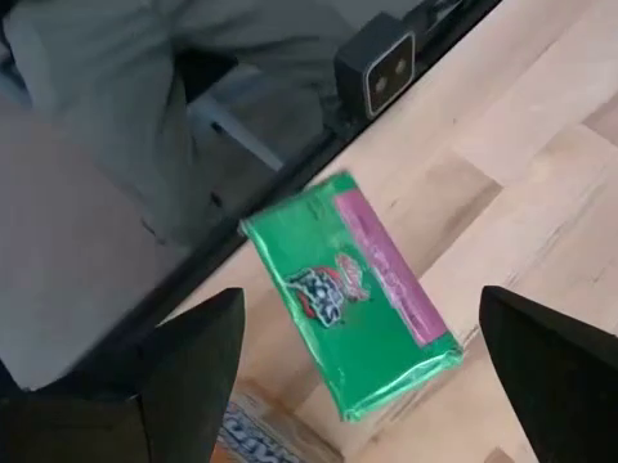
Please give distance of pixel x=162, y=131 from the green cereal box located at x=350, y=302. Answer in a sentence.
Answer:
Taking depth into account, pixel x=162, y=131 and the green cereal box located at x=350, y=302 are 62.1 cm apart.
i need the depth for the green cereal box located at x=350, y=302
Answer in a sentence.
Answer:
From the lens, the green cereal box located at x=350, y=302 is about 13.4 cm away.
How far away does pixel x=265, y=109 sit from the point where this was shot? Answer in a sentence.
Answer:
The estimated depth of pixel x=265, y=109 from the camera is 117.0 cm.
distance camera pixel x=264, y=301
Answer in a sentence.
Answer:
From where the picture was taken, pixel x=264, y=301 is about 26.2 cm away.
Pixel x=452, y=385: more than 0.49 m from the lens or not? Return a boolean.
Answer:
false
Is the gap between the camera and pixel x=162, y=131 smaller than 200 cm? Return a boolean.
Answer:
true
